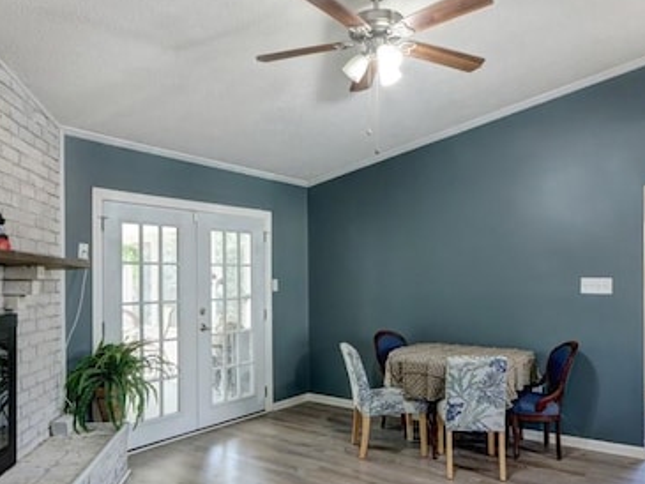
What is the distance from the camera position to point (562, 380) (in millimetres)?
3888

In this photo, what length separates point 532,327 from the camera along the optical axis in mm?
4452

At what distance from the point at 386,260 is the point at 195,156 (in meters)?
2.08

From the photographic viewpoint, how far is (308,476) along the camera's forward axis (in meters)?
3.59

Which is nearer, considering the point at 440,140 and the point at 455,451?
the point at 455,451

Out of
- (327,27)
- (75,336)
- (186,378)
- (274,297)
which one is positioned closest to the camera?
(327,27)

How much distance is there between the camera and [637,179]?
13.3 feet

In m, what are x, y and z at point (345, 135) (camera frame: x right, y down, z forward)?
(0.20, -0.92, 4.79)

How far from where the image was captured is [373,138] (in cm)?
495

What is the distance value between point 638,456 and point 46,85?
15.7 ft

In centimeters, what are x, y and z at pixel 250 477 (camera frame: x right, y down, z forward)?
(-49, 161, 357)

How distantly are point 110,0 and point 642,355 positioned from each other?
4.14 metres

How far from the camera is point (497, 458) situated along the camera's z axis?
3906 millimetres

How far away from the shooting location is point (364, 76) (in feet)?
10.1

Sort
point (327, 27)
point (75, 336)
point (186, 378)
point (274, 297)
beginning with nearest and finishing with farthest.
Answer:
point (327, 27)
point (75, 336)
point (186, 378)
point (274, 297)

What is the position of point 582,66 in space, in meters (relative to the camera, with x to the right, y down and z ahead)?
(1.89, -1.27, 3.98)

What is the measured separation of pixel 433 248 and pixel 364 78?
2.36 meters

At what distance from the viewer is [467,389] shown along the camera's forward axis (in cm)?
351

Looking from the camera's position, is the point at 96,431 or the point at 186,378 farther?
the point at 186,378

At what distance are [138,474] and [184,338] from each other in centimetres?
123

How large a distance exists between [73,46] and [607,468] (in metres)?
4.30

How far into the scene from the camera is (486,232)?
477 centimetres

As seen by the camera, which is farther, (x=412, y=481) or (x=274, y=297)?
(x=274, y=297)
